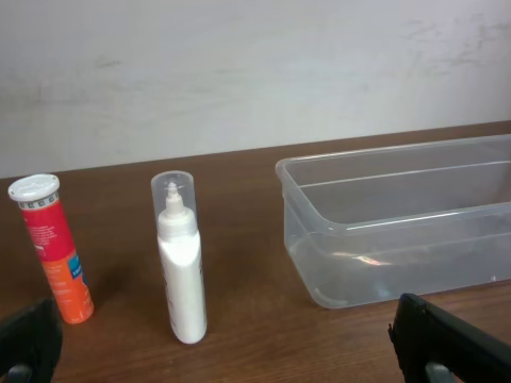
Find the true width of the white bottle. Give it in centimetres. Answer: Roughly 2.7 centimetres.
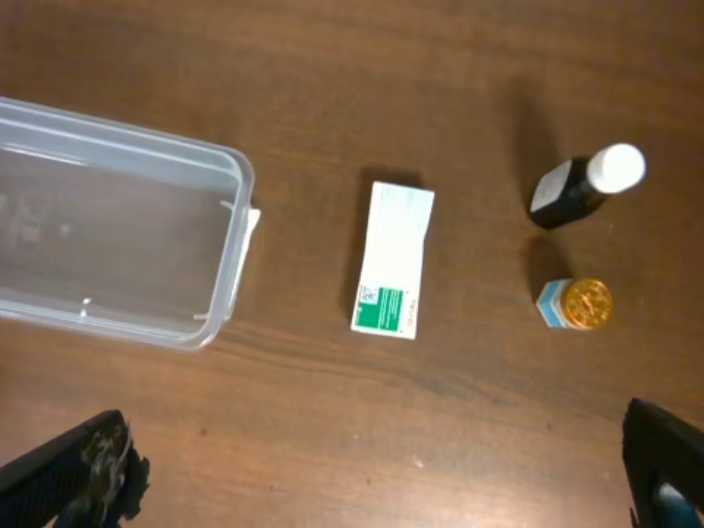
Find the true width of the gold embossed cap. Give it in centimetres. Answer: Roughly 4.0 centimetres.
